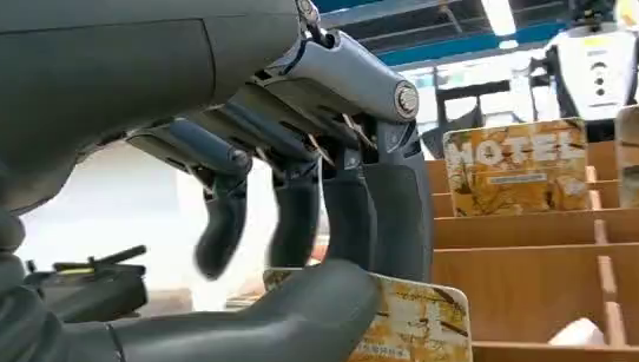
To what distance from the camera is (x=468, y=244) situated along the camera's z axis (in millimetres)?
167

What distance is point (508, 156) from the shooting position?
165mm

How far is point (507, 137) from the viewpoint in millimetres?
165

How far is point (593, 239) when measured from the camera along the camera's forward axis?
0.496ft

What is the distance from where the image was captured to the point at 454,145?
17.4 centimetres

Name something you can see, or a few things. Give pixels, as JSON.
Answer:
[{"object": "card", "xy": [406, 350]}]

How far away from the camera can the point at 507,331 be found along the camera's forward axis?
0.491 feet

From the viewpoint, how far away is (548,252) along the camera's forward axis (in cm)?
14.3
